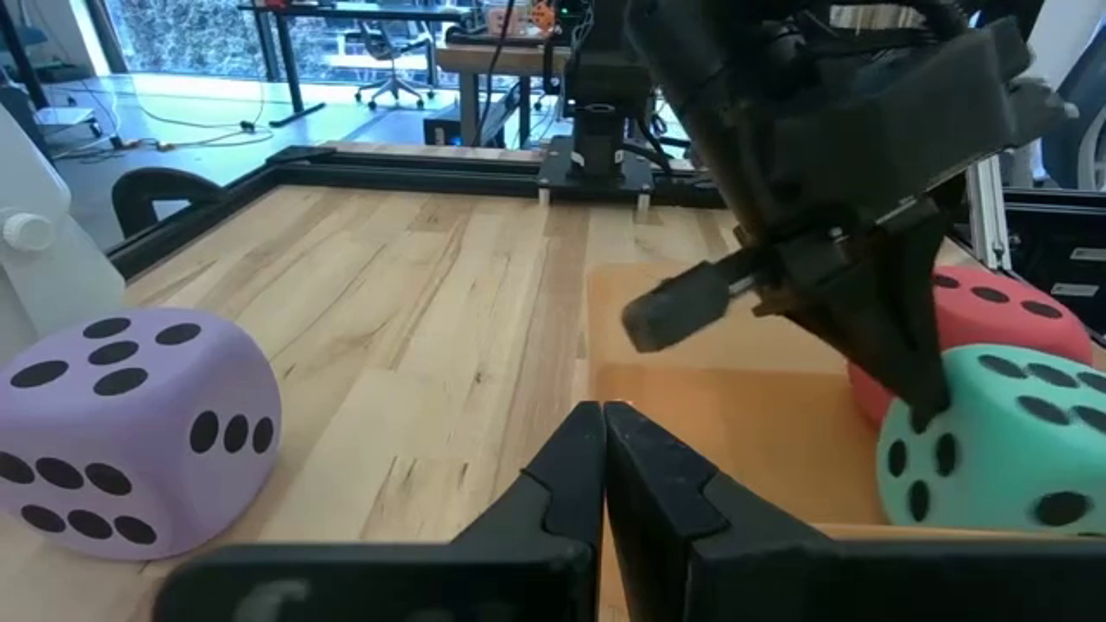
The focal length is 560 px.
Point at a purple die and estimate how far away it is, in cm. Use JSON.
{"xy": [140, 396], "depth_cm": 20.4}
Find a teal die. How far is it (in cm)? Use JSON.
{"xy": [999, 467], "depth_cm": 18.7}
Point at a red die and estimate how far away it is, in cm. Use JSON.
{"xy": [992, 310], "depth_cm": 26.2}
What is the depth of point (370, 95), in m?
4.290
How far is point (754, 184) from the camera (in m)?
0.211
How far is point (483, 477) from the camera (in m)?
0.279
